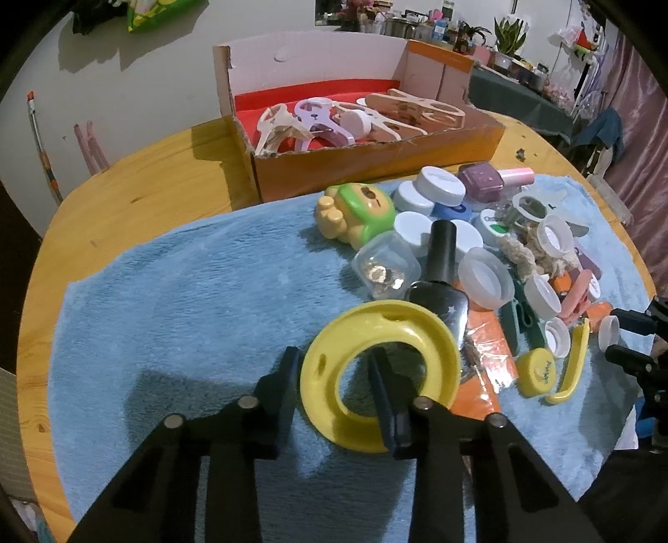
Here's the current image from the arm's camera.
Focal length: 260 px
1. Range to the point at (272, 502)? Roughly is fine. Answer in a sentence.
From the lens, the point at (272, 502) is about 3 in away.
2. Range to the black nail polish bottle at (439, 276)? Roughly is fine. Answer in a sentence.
From the lens, the black nail polish bottle at (439, 276) is about 5 in away.
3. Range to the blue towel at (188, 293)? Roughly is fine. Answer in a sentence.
From the lens, the blue towel at (188, 293) is about 5 in away.
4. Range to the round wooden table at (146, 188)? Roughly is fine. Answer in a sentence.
From the lens, the round wooden table at (146, 188) is about 8 in away.
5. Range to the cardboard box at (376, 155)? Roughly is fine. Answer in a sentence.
From the lens, the cardboard box at (376, 155) is about 6 in away.
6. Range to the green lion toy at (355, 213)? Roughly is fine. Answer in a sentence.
From the lens, the green lion toy at (355, 213) is about 5 in away.
